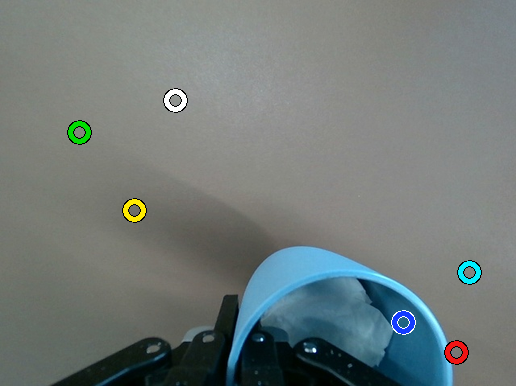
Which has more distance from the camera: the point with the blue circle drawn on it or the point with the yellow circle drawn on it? The point with the yellow circle drawn on it
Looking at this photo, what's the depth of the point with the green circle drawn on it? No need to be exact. 9 in
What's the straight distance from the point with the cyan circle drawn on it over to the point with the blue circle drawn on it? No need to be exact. 6 in
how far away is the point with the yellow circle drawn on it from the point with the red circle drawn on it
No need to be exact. 12 in
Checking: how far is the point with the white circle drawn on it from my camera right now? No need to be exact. 9 in
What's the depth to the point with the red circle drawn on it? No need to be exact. 10 in
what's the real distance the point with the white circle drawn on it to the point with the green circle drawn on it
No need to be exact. 3 in
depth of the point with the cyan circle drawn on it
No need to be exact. 10 in
